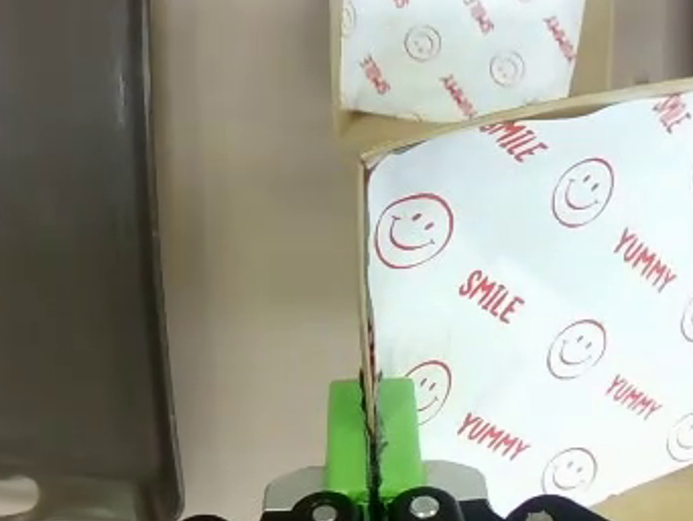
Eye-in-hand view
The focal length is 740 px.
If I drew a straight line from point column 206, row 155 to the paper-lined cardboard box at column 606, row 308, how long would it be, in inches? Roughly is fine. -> 10 in
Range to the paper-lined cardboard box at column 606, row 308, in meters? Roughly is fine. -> 0.18 m
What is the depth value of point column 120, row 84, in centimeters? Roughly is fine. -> 36 cm
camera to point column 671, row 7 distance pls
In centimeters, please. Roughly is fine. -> 34 cm
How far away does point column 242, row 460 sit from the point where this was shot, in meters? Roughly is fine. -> 0.43 m
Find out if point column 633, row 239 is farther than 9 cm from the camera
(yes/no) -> Yes
